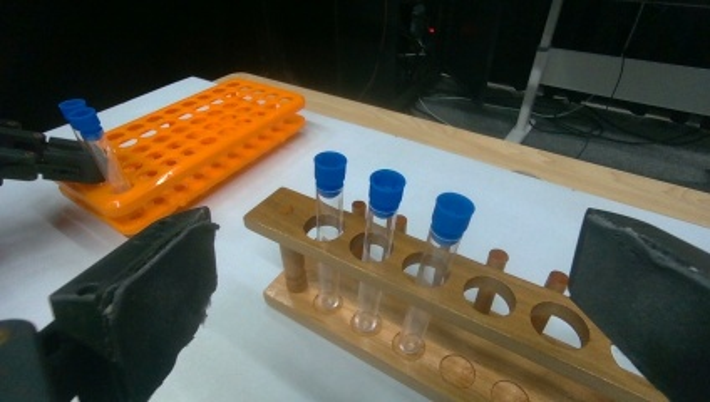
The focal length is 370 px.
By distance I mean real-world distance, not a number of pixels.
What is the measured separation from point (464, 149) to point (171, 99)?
0.44 metres

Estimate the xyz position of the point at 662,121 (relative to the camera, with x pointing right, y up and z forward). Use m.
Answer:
(1.484, 0.381, 1.740)

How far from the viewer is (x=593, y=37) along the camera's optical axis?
5.140ft

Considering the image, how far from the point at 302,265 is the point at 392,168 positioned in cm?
19.0

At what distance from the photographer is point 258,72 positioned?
167.3 cm

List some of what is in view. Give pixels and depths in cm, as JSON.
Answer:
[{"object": "wooden rack", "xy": [468, 309], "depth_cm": 15.8}]

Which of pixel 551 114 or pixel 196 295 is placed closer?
pixel 196 295

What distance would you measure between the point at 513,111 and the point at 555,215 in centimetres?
175.7

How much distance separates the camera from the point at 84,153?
0.933ft

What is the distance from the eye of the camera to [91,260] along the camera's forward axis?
0.981ft

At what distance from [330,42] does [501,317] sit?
1588mm

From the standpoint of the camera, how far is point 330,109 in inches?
21.96

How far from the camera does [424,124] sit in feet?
1.69

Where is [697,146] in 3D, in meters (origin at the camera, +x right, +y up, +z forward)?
(1.492, 0.235, 1.573)

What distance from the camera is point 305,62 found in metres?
1.65

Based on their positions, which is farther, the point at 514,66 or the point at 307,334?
the point at 514,66

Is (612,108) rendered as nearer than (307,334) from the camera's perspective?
No

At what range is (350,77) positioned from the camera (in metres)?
1.62
